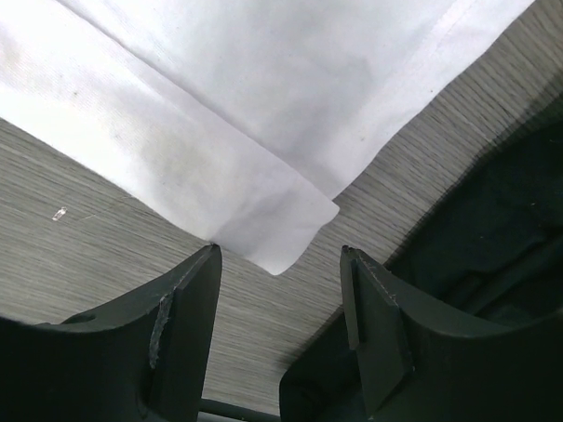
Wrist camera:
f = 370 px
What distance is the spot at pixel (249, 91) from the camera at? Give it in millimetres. 131
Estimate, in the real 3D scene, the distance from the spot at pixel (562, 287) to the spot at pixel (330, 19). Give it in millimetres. 149
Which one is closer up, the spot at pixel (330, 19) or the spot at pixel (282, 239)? spot at pixel (330, 19)
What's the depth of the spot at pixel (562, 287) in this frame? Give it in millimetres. 156
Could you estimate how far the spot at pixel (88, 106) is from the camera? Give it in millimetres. 123
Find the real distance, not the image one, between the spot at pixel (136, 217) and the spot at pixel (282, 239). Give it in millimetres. 63
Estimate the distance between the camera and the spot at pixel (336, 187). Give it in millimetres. 155
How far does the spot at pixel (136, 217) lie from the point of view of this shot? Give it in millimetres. 157
